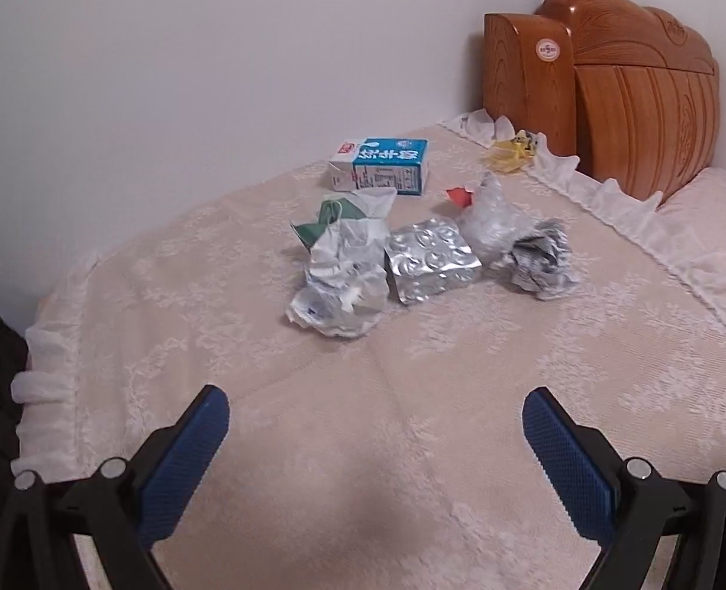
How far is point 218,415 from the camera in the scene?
10.1 cm

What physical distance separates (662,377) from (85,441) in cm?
46.7

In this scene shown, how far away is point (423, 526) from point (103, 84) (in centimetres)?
51.1

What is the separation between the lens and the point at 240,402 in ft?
0.81

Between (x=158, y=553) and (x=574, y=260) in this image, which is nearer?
(x=158, y=553)

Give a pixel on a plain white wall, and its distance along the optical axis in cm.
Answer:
[205,56], 32.7 cm

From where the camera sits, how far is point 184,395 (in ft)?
0.83

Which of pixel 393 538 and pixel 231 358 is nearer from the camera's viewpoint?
pixel 393 538

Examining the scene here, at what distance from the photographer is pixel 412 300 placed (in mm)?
288

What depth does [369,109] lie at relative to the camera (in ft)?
1.53

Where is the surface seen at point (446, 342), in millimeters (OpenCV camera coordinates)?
(61, 35, 259)

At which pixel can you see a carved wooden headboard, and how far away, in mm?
[627,99], 495 mm

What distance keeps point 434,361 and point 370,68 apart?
39.8 cm

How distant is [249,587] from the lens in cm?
15.4

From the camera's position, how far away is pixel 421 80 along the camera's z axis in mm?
469

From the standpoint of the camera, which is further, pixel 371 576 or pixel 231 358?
pixel 231 358

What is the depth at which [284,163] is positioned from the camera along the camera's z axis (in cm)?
46.3

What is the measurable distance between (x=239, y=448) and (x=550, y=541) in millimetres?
205

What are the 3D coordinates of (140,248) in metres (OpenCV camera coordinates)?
(-0.284, -0.059, 0.400)
